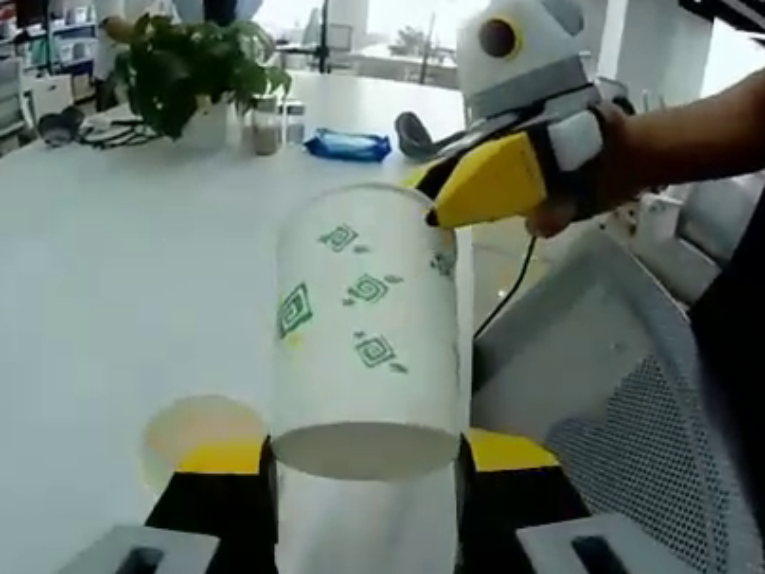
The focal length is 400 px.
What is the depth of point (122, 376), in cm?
31.0
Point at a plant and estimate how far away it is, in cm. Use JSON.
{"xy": [180, 69], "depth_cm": 62.8}
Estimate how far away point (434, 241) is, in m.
0.129
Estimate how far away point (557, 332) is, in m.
0.324
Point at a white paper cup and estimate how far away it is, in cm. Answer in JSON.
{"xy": [370, 408], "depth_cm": 9.1}
